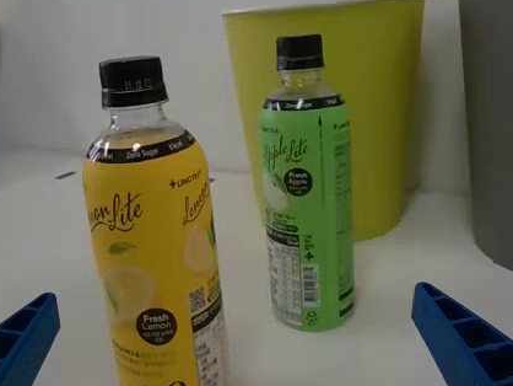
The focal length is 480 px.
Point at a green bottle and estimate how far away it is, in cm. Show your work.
Pixel: (304, 134)
Endpoints: (303, 36), (309, 330)
Size in pixels = √((309 - 303)² + (330 - 36)²) = 294 px
Real size ≈ 20.3 cm
Distance = focal length · real size / size in pixels = 480 · 20.3 / 294 = 33.1 cm
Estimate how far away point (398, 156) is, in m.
0.47
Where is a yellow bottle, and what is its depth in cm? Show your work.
Pixel: (146, 192)
Endpoints: (95, 259), (215, 243)
Size in pixels = √((215 - 95)² + (259 - 243)²) = 121 px
Real size ≈ 6.0 cm
Distance = focal length · real size / size in pixels = 480 · 6.0 / 121 = 23.8 cm
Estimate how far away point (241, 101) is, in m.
0.49
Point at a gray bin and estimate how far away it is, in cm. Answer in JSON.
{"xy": [496, 31], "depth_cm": 34.5}
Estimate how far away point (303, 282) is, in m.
0.33
